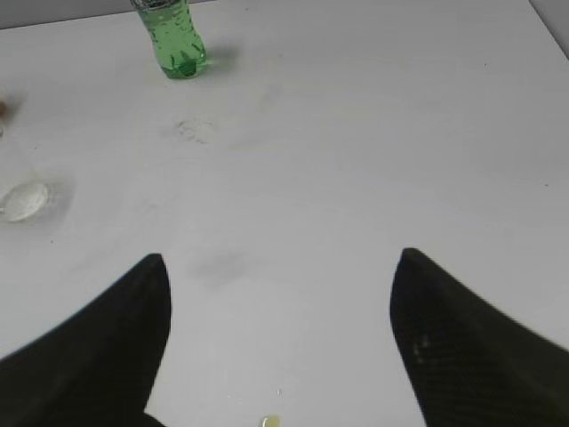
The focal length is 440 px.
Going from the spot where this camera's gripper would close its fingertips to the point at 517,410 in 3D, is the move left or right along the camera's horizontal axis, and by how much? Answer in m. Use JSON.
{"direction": "right", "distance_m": 0.035}

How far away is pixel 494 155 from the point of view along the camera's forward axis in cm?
41.0

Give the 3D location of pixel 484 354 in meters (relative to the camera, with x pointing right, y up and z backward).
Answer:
(0.034, -0.027, -0.075)

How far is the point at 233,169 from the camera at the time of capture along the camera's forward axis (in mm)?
442

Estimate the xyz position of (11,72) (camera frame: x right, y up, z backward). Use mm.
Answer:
(-379, 172, -605)

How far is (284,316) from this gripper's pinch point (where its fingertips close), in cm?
23.1

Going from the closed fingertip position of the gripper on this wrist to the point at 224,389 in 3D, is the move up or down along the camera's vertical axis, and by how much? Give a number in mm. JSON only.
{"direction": "down", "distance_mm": 112}

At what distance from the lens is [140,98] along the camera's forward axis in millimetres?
534

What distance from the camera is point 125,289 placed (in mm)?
95

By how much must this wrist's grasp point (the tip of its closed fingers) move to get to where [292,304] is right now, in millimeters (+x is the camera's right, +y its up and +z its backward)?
(6, -60, -225)

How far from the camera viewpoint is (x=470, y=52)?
0.504 meters

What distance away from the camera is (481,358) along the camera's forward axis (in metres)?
0.076

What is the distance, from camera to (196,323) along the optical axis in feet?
1.140

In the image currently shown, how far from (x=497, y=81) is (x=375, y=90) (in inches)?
4.99

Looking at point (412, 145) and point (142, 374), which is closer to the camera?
point (142, 374)

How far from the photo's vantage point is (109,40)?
2.039ft

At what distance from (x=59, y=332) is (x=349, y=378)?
266mm

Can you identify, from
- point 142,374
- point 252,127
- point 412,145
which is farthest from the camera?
point 252,127

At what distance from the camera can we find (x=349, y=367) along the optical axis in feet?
1.027

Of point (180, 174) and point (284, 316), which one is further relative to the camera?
point (180, 174)

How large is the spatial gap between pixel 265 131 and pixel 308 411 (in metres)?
0.279

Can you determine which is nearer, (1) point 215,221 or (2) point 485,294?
(2) point 485,294

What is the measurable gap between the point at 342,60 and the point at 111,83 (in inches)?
11.53

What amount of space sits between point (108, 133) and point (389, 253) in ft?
1.123

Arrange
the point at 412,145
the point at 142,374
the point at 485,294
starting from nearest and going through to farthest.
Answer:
the point at 142,374
the point at 485,294
the point at 412,145

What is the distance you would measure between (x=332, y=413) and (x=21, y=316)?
10.61 inches

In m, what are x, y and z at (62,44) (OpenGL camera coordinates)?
(-0.321, 0.220, -0.631)
